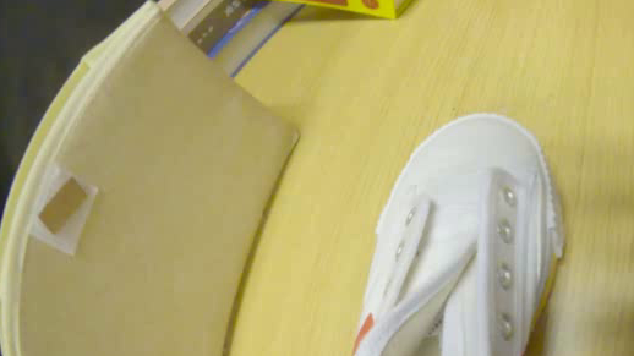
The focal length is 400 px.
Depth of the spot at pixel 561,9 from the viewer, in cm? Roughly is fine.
approximately 24 cm
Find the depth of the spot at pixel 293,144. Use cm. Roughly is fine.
approximately 30 cm
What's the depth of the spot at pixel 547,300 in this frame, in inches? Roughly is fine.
approximately 6 in
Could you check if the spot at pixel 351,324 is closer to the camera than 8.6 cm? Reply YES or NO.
NO
